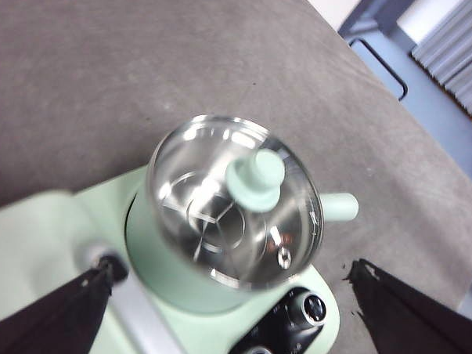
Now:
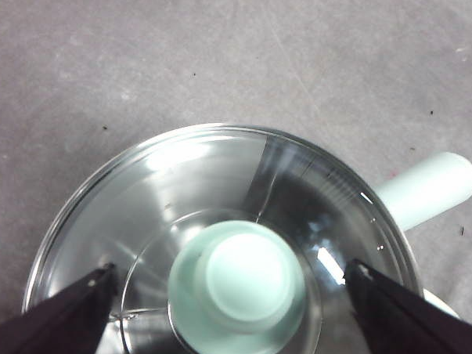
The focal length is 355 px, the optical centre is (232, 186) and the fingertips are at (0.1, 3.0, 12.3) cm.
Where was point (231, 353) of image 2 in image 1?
[254, 202]
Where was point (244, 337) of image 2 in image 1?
[262, 195]
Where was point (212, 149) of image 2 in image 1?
[248, 139]
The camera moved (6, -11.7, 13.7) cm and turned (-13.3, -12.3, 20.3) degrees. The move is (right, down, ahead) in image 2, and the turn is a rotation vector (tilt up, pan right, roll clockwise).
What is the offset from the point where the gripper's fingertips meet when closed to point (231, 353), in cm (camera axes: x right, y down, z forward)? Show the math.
In image 1: (254, 202)
Lens distortion: small
With the camera's turn undone = (254, 202) rotated by (13.3, 12.3, -20.3) degrees = (322, 96)
Shift in y = 96 - 353 = -257 px
Pixels from centre = 96 - 186 = -90 px
Depth = (focal length * move down - pixels from centre * move ahead) / shift = (355 * (-11.7) - (-90) * 13.7) / (-257) = (-4153.5 - (-1233)) / (-257) = -2920.5 / (-257) = 11.4 cm
Right of the camera = (x - centre x) * depth / focal length = (231 - 232) * 11.4 / 355 = 0.0 cm
Down from the camera = (y - centre y) * depth / focal length = (353 - 186) * 11.4 / 355 = 5.4 cm
Offset = (right, down, depth) - fingertips = (0.0, 5.4, 11.4) - (0.1, 3.0, 12.3) = (-0.1, 2.4, -0.9) cm
Would closing now pinch that exact spot? no
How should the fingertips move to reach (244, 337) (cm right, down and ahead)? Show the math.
In image 1: (262, 195)
Lens distortion: small
With the camera's turn undone = (262, 195) rotated by (13.3, 12.3, -20.3) degrees = (328, 86)
Shift in y = 86 - 337 = -251 px
Pixels from centre = 86 - 186 = -100 px
Depth = (focal length * move down - pixels from centre * move ahead) / shift = (355 * (-11.7) - (-100) * 13.7) / (-251) = (-4153.5 - (-1370)) / (-251) = -2783.5 / (-251) = 11.1 cm
Right of the camera = (x - centre x) * depth / focal length = (244 - 232) * 11.1 / 355 = 0.4 cm
Down from the camera = (y - centre y) * depth / focal length = (337 - 186) * 11.1 / 355 = 4.7 cm
Offset = (right, down, depth) - fingertips = (0.4, 4.7, 11.1) - (0.1, 3.0, 12.3) = (0.3, 1.7, -1.2) cm
Would closing now pinch that exact spot? maybe
